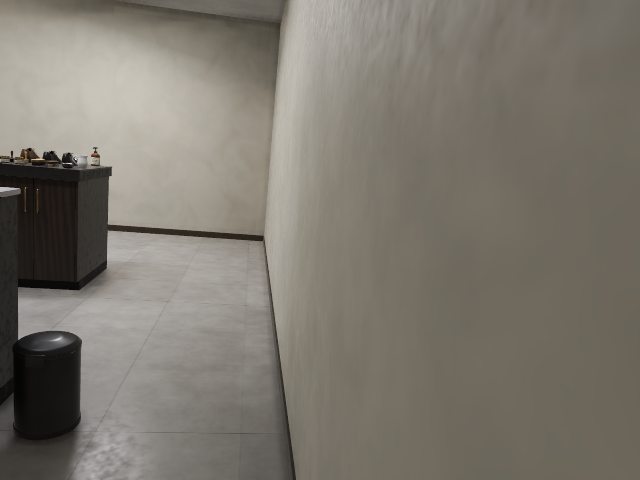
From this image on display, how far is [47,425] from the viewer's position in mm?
1948

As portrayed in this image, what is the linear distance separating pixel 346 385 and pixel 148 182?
5916 millimetres

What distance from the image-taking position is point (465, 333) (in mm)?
516

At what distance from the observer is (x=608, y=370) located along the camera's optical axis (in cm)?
31.3

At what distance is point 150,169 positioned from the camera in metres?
6.372

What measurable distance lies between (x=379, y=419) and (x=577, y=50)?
0.620 m

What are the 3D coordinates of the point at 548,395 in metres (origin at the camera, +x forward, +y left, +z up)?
(0.372, -0.174, -0.118)

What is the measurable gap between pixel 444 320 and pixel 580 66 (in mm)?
309

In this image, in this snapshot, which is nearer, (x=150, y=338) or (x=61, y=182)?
(x=150, y=338)

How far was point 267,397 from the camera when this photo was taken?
2.464 metres

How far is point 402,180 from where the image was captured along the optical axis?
0.767 m

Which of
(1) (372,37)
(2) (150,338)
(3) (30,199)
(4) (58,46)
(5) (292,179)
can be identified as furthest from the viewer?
(4) (58,46)

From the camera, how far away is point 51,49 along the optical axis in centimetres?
596.8

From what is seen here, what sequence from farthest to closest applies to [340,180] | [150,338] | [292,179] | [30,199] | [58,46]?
[58,46], [30,199], [150,338], [292,179], [340,180]

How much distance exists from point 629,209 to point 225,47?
6.556 meters

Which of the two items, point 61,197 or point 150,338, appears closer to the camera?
point 150,338

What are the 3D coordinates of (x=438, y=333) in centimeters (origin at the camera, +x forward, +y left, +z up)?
(58.6, -14.2, -11.2)

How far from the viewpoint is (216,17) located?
6.152 meters

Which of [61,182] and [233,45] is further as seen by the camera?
[233,45]

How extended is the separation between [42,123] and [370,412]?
21.580ft

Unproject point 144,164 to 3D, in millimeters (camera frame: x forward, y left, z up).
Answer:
(6351, 2282, 982)

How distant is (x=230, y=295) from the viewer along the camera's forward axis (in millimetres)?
4112

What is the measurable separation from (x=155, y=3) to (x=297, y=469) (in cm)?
589.2
